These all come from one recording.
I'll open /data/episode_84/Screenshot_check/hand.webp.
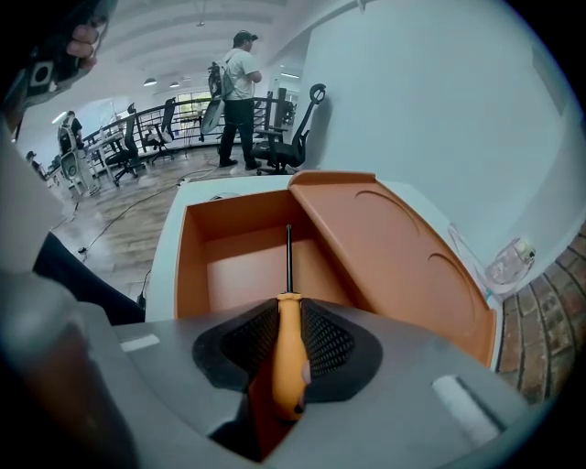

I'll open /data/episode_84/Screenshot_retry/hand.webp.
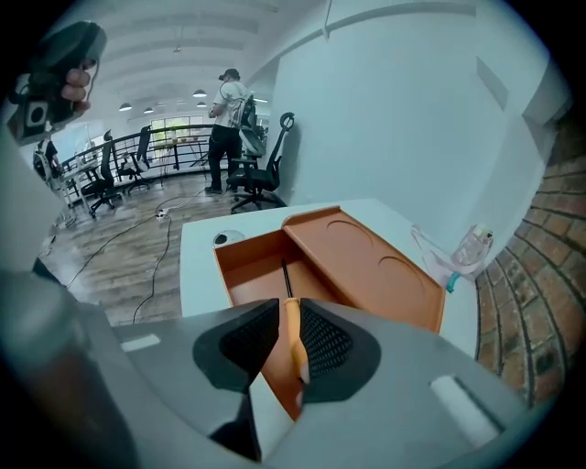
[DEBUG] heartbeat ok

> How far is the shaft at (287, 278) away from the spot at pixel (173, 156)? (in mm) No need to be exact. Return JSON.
{"value_mm": 3651}
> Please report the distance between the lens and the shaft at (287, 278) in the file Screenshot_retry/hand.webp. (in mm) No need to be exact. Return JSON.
{"value_mm": 210}
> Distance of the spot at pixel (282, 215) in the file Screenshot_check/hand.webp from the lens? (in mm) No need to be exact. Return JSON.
{"value_mm": 164}
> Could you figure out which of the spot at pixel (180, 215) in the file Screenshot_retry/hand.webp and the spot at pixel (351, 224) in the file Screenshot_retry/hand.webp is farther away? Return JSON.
{"value": "spot at pixel (180, 215) in the file Screenshot_retry/hand.webp"}
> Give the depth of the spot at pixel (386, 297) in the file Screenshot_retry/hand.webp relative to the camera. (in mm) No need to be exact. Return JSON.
{"value_mm": 136}
